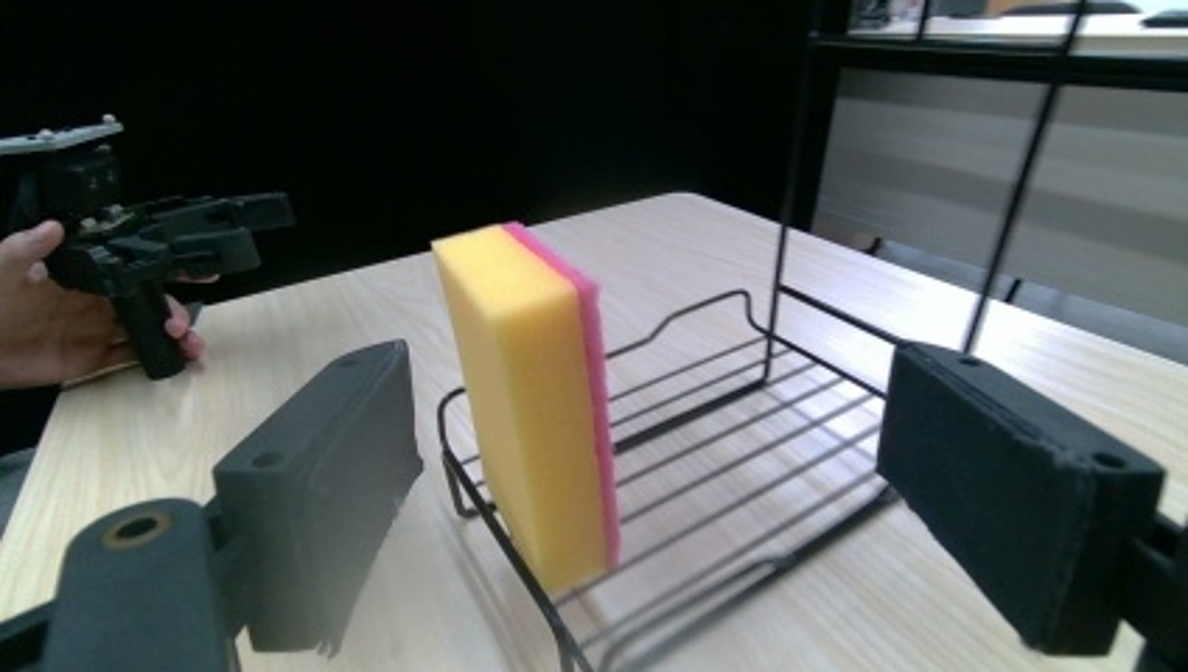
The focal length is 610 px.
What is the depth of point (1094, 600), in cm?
6.6
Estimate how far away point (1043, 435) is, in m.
0.07
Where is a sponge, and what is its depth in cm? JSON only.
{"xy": [522, 301], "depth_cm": 15.8}
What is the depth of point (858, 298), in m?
0.45
